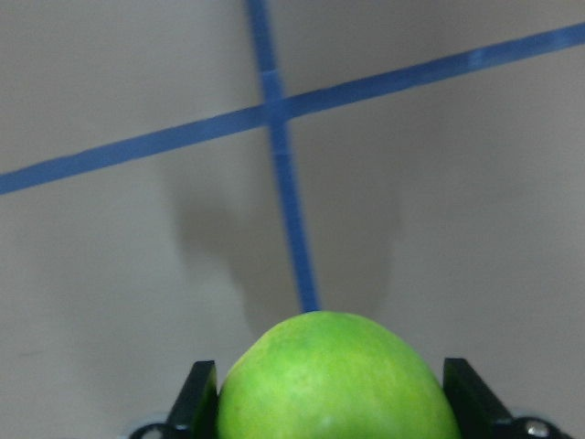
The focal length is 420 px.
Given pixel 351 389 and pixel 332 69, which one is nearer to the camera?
pixel 351 389

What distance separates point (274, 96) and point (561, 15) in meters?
0.148

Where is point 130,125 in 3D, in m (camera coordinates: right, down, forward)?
(-0.079, -0.046, 0.203)

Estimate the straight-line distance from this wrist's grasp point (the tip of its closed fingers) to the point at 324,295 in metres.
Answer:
0.065

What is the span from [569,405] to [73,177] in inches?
11.69

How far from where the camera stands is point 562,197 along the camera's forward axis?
0.223m

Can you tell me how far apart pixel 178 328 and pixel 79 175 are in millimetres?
91

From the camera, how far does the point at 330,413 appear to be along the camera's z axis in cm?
13.6

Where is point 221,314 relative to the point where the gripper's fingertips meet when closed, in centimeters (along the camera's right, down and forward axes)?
(-5.1, -0.9, 6.1)

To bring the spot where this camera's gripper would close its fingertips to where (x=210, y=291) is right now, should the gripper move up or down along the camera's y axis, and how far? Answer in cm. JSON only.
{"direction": "up", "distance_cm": 2.1}

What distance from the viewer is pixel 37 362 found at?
0.219m

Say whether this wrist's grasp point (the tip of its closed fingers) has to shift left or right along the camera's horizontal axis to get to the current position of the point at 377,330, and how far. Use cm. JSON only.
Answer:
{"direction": "right", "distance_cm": 1.8}

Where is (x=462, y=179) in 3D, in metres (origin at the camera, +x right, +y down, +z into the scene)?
(0.086, -0.021, 0.218)

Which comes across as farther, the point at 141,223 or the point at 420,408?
the point at 141,223

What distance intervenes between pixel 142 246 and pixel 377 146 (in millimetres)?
128

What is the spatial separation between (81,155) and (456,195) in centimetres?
18.8

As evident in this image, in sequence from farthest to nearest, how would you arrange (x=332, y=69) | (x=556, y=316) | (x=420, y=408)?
(x=556, y=316) > (x=332, y=69) > (x=420, y=408)

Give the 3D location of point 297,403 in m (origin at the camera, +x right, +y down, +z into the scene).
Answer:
(0.001, 0.059, 0.137)

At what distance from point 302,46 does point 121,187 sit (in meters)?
0.111

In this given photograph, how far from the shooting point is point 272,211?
0.703 ft

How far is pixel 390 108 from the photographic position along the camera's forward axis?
21.0 cm

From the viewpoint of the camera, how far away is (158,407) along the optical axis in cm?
22.7

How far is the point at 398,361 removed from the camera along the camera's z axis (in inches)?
5.66

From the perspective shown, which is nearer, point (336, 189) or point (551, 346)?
point (336, 189)

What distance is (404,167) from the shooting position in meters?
0.215

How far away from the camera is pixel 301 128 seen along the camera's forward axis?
0.685ft

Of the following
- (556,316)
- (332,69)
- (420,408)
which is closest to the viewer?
(420,408)
